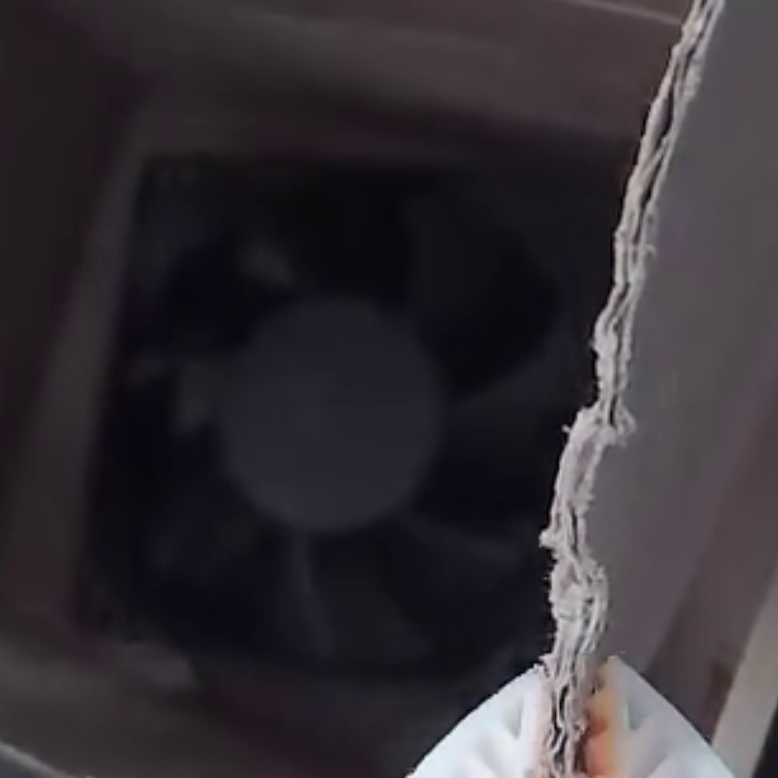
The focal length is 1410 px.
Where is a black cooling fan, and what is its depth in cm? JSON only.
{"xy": [349, 385], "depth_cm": 25.0}
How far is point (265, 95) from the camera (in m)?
0.27
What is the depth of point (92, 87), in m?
0.26
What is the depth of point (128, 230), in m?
0.28
